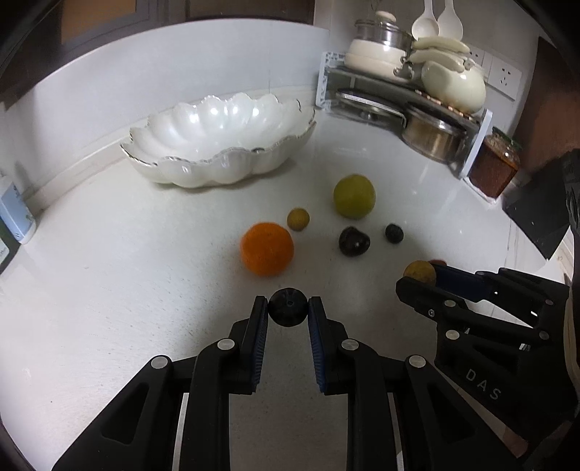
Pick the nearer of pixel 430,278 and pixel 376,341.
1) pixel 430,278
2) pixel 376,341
1

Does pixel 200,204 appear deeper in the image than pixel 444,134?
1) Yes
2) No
2

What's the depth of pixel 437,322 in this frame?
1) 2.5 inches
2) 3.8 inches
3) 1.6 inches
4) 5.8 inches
2

